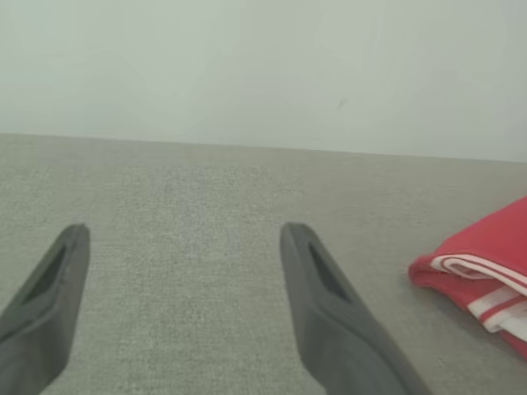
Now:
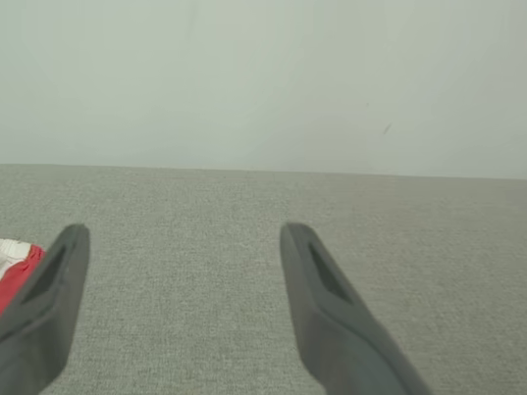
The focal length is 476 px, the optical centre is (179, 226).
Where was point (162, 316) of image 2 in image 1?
hidden
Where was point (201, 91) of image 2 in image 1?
[140, 53]
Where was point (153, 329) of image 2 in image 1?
hidden
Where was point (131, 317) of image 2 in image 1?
hidden
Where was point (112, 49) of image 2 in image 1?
out of view
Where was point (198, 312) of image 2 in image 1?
[109, 322]
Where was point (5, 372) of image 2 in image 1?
on the gripper
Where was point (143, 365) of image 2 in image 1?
out of view
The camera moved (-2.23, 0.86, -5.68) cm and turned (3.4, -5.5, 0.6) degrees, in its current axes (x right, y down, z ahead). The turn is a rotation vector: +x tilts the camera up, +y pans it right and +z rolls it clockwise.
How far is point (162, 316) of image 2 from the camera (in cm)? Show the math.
Match in image 1: hidden, so can't triangulate
Estimated depth ≈ 27.7 cm
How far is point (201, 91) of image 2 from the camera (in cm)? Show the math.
Match in image 1: (140, 53)
Lens distortion: small
Corrected for the turn = (140, 53) rotated by (-3.4, 5.5, -0.6) degrees = (184, 85)
Shift in x = 184 − 201 = -17 px
Pixels from centre = 184 − 179 = 5 px
Depth = (focal length × move right − pixels from centre × move ahead) ÷ shift = (476 × (-2.23) − 5 × (-5.68)) ÷ (-17) = (-1061.48 − (-28.4)) ÷ (-17) = -1033.08 ÷ (-17) = 60.8 cm
